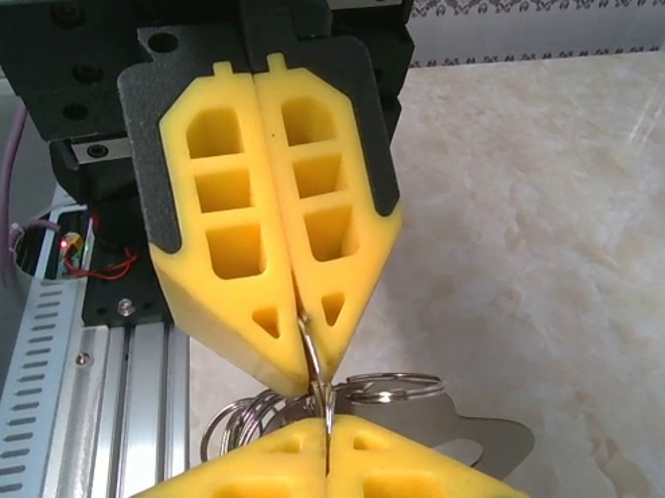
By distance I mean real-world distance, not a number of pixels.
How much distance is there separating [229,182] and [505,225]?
1.410ft

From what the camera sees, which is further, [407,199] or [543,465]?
[407,199]

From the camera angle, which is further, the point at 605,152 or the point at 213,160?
the point at 605,152

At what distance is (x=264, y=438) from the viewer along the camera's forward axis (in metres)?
0.08

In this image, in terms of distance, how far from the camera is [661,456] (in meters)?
0.35

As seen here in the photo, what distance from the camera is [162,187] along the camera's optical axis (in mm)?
98

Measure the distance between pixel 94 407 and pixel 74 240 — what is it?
0.16 meters

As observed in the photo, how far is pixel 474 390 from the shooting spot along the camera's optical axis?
38.1 centimetres

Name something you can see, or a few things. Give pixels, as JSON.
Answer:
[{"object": "round ring", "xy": [393, 385]}, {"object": "flat grey blade", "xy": [487, 438]}]

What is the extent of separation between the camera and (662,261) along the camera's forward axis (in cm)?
46.8

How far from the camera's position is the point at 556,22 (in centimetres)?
74.9

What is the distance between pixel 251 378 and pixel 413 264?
0.17 m

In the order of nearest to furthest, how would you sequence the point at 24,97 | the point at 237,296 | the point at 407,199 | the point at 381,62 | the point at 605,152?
the point at 237,296
the point at 24,97
the point at 381,62
the point at 407,199
the point at 605,152

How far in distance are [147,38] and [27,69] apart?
0.03 m

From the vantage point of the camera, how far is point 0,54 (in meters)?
0.11

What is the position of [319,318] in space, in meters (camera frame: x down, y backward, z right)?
(0.013, -0.100, -0.002)

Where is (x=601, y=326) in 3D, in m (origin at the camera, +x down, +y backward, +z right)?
(0.061, -0.420, 0.213)

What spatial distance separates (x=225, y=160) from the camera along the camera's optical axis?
0.10m
